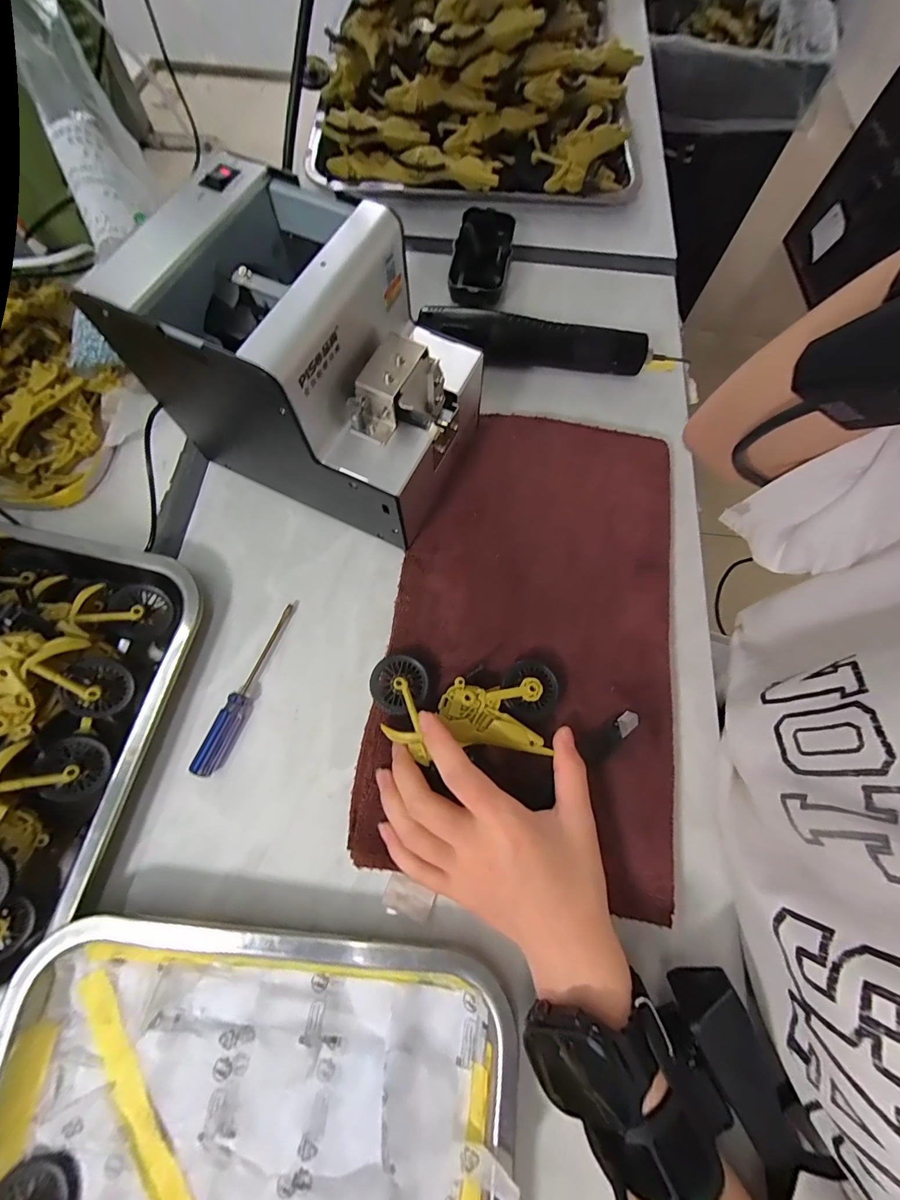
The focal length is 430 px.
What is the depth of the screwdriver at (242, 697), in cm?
29.0
